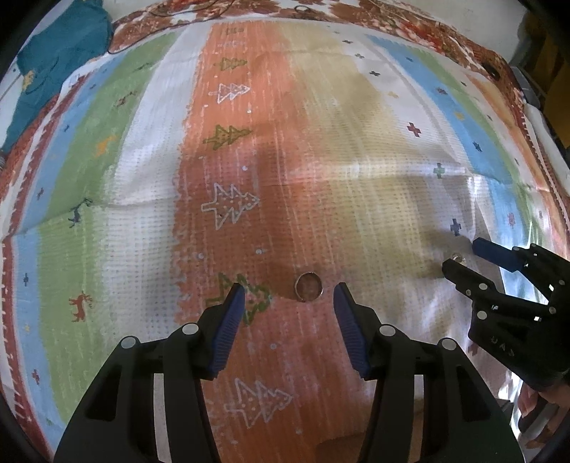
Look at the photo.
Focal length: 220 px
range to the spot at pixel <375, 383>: 11.8 cm
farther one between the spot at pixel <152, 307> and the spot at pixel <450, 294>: the spot at pixel <450, 294>
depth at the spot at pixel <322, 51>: 23.0 cm
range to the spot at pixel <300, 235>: 14.6 cm
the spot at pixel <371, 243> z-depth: 14.8 cm
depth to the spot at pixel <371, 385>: 11.7 cm
